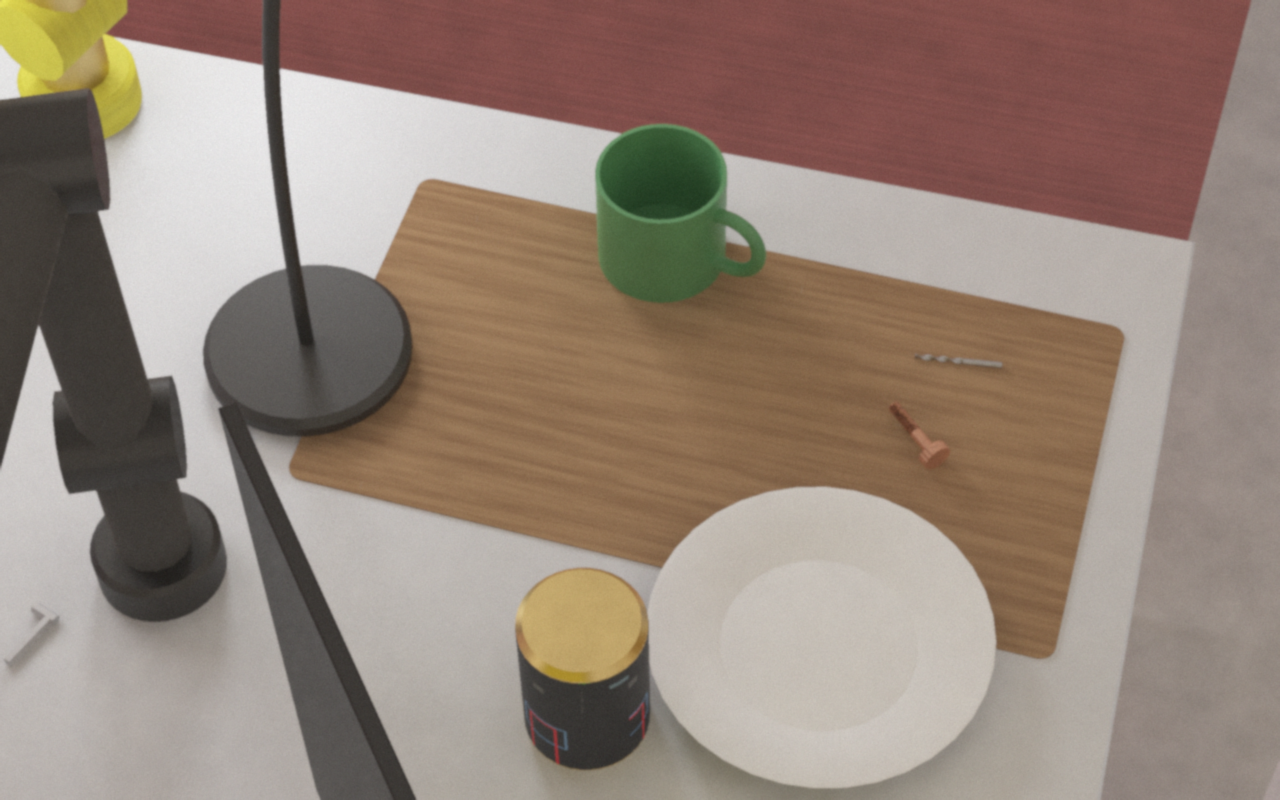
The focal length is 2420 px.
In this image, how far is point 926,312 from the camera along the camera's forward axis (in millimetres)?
1597

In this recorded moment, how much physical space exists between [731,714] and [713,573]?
97 millimetres

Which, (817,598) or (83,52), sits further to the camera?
(83,52)

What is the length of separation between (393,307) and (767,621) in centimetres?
33.3

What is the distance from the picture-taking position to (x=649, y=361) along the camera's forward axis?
157.6 centimetres

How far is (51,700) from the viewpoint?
1.433 metres

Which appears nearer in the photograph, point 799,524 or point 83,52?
point 799,524

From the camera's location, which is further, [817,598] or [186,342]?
[186,342]

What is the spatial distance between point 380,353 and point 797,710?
0.364 metres

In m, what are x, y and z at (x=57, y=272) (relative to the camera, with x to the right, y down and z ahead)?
(-0.293, -0.064, 1.215)

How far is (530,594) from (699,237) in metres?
0.321

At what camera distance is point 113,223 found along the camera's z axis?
165.3 cm

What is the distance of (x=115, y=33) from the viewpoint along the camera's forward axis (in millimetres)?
2131

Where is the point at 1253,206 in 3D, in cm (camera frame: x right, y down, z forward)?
(70.8, -22.3, 278.8)

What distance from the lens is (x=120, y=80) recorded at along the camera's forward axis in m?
1.685

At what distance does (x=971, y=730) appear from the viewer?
4.638 feet

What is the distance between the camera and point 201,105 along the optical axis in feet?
5.637
